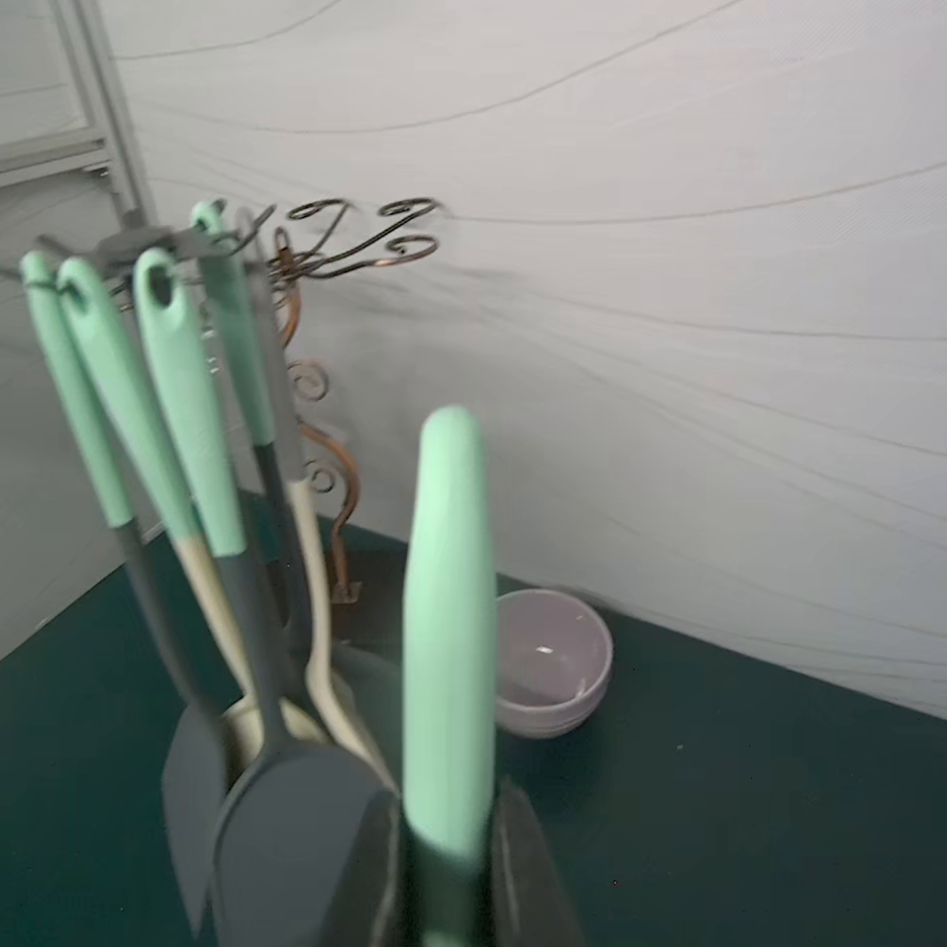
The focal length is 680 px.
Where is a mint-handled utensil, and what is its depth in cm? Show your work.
Position in the image: (451, 553)
Endpoints: (403, 735), (494, 736)
Span in pixels = sqrt((494 - 403)**2 + (736 - 735)**2) = 91 px
Real span ~ 1.0 cm
Depth = focal length * real span / span in pixels = 680 * 1.0 / 91 = 7.5 cm
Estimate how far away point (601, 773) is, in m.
0.516
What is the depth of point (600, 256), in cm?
52.5
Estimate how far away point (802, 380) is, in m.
0.485
